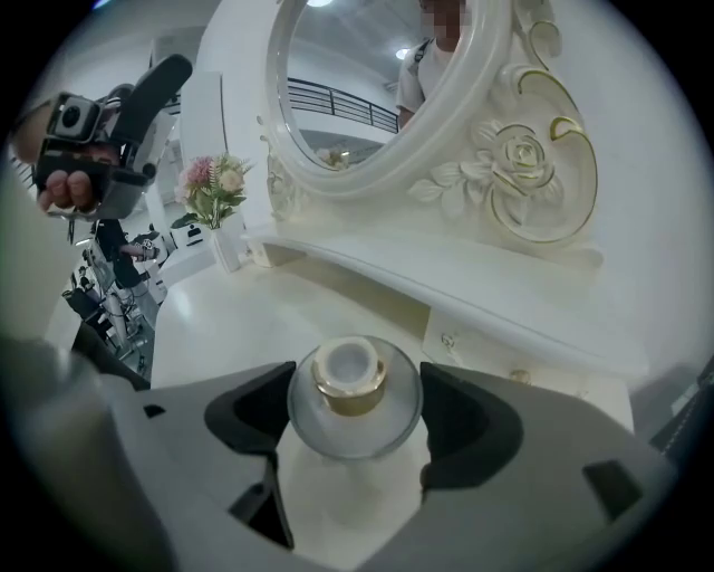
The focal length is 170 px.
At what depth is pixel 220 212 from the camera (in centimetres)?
32.5

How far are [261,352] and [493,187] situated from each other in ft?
1.013

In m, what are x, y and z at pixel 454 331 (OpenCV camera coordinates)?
(0.074, 0.035, 0.115)

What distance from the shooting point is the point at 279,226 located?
0.390 meters

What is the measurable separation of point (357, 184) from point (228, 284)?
1.170 ft

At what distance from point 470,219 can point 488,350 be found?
14.1 centimetres

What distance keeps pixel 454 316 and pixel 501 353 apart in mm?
46

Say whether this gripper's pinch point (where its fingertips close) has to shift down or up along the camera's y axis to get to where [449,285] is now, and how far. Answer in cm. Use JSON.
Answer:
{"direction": "up", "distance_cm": 5.3}

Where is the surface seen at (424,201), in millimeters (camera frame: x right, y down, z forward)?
(85, -105, 192)

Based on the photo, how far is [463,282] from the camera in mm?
104

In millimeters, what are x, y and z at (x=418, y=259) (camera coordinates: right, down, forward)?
(54, -22, 141)

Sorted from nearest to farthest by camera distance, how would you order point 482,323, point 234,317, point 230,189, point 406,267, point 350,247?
point 482,323
point 406,267
point 350,247
point 234,317
point 230,189

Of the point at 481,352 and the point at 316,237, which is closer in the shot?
the point at 481,352

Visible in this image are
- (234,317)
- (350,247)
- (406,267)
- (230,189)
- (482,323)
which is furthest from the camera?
(230,189)

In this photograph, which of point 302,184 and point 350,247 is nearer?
point 350,247

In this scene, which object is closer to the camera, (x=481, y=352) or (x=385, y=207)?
(x=481, y=352)

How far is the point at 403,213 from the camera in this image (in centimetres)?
22.1

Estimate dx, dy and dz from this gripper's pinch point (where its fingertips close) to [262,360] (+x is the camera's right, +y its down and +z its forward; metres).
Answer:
(-0.098, 0.031, 0.058)

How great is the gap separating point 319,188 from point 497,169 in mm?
272

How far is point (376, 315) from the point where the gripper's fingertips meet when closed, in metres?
0.108

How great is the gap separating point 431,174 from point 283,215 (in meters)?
0.390

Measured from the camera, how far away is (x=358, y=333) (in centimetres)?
18.7

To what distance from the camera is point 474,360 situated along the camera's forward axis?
0.104 metres

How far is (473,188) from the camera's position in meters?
0.143

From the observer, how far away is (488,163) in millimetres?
120

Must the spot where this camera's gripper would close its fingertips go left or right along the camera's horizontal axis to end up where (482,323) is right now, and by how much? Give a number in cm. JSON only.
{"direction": "right", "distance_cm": 7.7}

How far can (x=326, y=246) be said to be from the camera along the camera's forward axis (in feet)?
0.645
